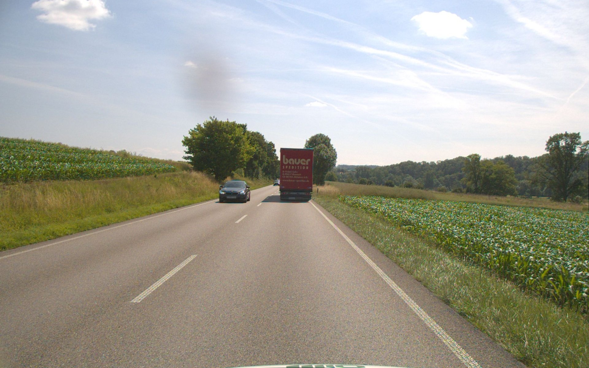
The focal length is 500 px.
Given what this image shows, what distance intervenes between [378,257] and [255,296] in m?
4.22

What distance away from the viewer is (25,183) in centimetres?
2057

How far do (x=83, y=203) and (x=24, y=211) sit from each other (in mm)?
3291

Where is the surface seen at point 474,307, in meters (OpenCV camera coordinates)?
(2.10, 1.44, 5.93)

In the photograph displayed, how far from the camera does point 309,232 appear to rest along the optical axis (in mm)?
14738

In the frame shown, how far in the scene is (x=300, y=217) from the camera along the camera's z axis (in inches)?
820

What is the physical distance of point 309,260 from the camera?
9.62 m

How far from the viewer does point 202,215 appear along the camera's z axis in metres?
21.5

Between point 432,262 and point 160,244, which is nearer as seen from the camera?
point 432,262

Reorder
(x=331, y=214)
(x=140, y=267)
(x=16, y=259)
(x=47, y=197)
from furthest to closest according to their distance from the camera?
(x=331, y=214)
(x=47, y=197)
(x=16, y=259)
(x=140, y=267)

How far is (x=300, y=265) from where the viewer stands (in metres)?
8.97

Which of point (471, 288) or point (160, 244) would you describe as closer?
point (471, 288)

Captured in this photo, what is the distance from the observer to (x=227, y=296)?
6628 mm

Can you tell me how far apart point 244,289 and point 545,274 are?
6.27 m

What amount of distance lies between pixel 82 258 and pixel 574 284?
9.68 meters

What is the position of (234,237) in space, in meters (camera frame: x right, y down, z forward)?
(-1.75, 1.44, 13.35)

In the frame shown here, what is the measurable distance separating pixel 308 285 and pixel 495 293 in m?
2.55

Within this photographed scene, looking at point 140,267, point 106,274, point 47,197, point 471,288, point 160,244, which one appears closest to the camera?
point 471,288

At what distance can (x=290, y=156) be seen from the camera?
37.4 m

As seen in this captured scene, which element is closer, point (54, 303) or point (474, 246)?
point (54, 303)

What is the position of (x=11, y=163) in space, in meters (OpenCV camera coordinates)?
(-13.55, -0.79, 23.29)

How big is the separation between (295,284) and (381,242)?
531 centimetres

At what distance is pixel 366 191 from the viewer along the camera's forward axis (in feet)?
196
